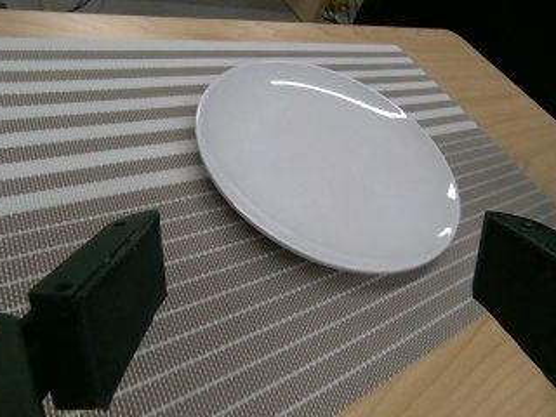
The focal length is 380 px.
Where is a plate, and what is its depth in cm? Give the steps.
Location: (327, 164)
Opposite edges: (200, 98), (452, 235)
Apparent size = √((452 - 200)² + (235 - 98)²) = 287 px
Real size ≈ 19.4 cm
Distance = focal length · real size / apparent size = 380 · 19.4 / 287 = 25.7 cm
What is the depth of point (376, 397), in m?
0.190
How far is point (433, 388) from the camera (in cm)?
20.4
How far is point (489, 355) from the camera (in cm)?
23.0
